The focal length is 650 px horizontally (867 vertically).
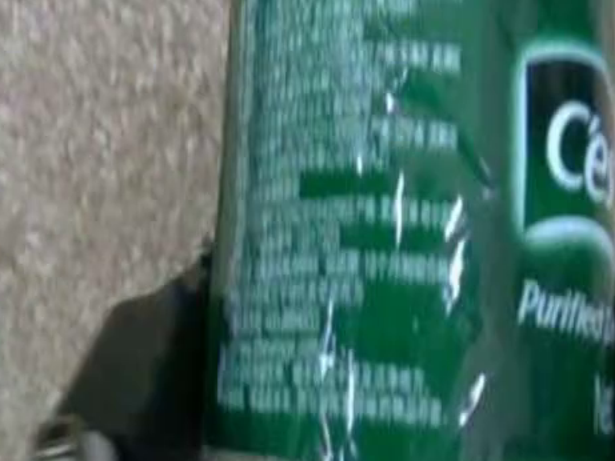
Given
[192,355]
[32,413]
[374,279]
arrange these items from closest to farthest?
[374,279] → [192,355] → [32,413]

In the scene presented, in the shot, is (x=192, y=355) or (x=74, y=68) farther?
(x=74, y=68)

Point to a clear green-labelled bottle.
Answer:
(411,192)

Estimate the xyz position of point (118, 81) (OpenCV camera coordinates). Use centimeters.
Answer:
(-3.6, -2.1, 13.0)

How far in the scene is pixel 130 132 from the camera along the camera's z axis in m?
0.129

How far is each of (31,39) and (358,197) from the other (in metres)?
0.081

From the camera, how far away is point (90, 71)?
0.427 feet

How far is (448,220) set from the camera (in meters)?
0.081

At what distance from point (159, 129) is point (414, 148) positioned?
0.063 m

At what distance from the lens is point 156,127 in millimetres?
129

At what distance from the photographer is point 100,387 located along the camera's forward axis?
0.087m

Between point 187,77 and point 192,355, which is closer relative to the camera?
point 192,355

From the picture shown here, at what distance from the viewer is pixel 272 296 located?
0.086 meters

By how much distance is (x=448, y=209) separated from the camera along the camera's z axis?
0.081 metres

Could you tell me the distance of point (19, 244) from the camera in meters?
0.126

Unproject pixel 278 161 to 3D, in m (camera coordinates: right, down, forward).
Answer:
(-0.004, -0.007, 0.088)

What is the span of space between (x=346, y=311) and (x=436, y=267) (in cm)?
1.2

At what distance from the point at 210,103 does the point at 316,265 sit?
55 millimetres
